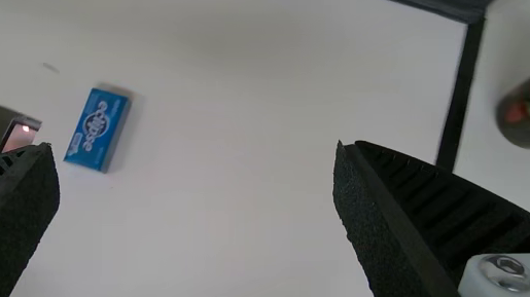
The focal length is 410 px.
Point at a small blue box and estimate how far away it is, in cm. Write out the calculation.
Location: (104, 112)
Opposite edges: (84, 165), (110, 94)
Apparent span = √((110 - 84)² + (165 - 94)²) = 76 px
Real span ≈ 7.3 cm
Distance = focal length × real span / apparent span = 410 × 7.3 / 76 = 39.4 cm
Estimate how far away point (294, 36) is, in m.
0.432
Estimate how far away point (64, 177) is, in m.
0.394
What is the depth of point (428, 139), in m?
0.404
